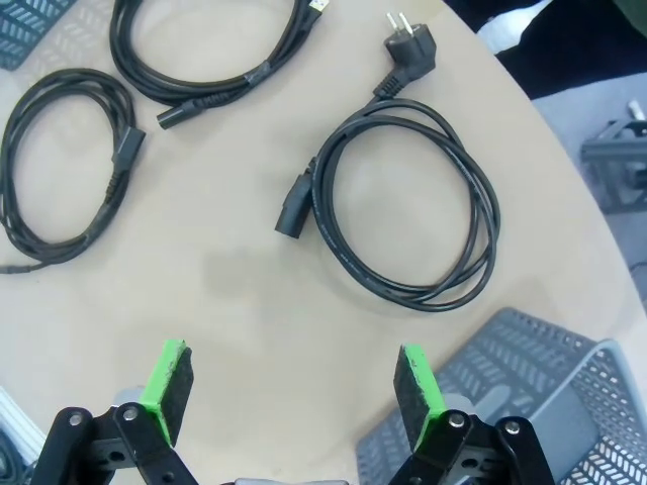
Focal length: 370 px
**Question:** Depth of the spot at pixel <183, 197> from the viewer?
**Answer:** Approx. 0.269 meters.

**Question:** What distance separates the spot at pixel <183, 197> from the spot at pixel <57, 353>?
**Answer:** Approx. 0.207 meters.

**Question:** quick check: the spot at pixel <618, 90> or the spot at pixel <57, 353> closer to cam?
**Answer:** The spot at pixel <57, 353>.

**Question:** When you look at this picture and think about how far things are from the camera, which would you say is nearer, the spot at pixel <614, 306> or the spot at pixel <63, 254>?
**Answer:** The spot at pixel <63, 254>.

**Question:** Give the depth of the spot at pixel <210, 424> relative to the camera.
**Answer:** Approx. 0.295 meters.

